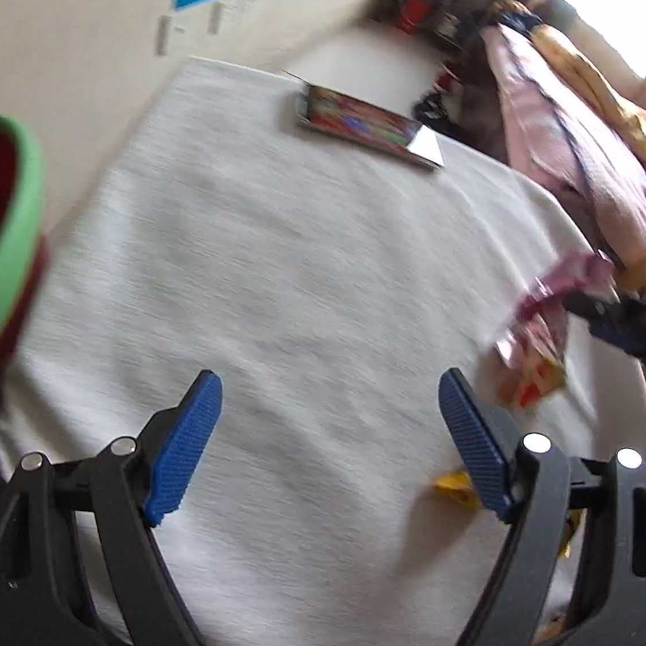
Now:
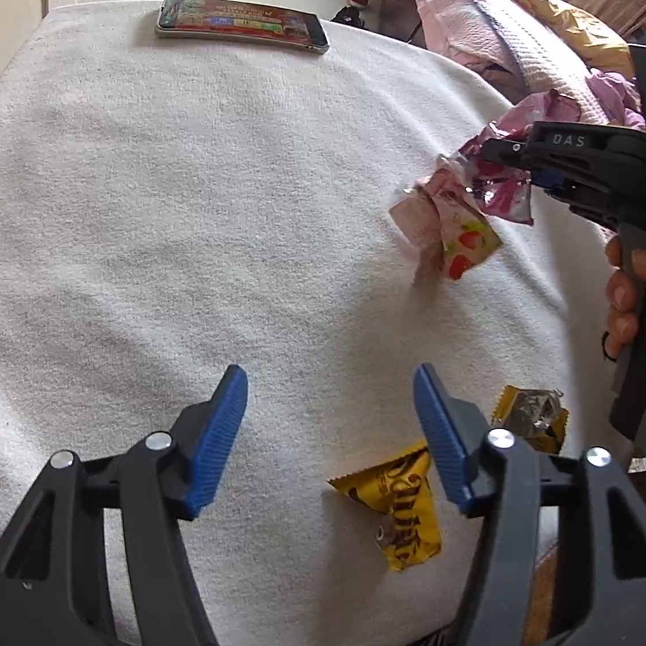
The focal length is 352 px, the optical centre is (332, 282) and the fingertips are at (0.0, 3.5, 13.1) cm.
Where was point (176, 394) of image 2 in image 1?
[308, 460]
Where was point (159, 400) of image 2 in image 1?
[292, 463]
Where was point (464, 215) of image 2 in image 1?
[541, 348]
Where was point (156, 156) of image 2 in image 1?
[304, 255]
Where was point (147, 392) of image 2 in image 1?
[282, 455]
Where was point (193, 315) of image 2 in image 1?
[329, 401]
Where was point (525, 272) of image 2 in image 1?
[576, 398]
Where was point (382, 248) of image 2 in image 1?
[472, 367]
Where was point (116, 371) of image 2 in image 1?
[258, 435]
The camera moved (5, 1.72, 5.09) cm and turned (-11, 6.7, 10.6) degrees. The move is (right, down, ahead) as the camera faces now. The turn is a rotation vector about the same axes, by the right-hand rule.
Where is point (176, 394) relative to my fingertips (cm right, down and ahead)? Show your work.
In image 1: (308, 460)
Lens distortion: too large to triangulate
Depth ≈ 14.1 cm
Right of the camera ≈ -7.0 cm
Down from the camera ≈ 5.0 cm
From the fingertips = (right, down, depth) - fingertips = (-7.0, 5.0, 14.1) - (0.0, 3.5, 13.1) = (-7.0, 1.5, 1.0) cm
Between the fingers? no
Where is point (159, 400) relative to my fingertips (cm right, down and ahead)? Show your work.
In image 1: (292, 463)
Lens distortion: too large to triangulate
Depth ≈ 13.7 cm
Right of the camera ≈ -7.7 cm
Down from the camera ≈ 5.2 cm
From the fingertips = (right, down, depth) - fingertips = (-7.7, 5.2, 13.7) - (0.0, 3.5, 13.1) = (-7.7, 1.7, 0.6) cm
Between the fingers? no
